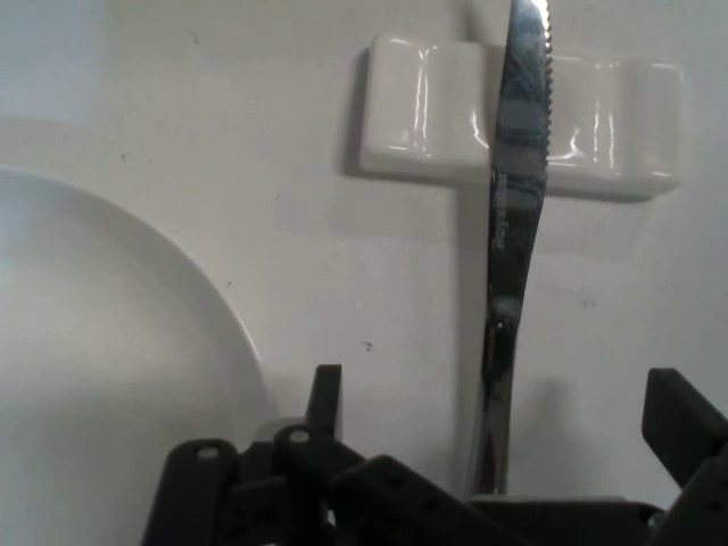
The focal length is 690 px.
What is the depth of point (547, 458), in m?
0.22
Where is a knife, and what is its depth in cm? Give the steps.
Location: (511, 262)
Endpoints: (488, 245), (532, 247)
Size in the image = √((532 − 488)² + (247 − 245)²) = 44 px
True size ≈ 1.4 cm
Distance = focal length × true size / size in the image = 690 × 1.4 / 44 = 22.0 cm
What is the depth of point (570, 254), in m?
0.23
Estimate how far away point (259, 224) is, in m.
0.22
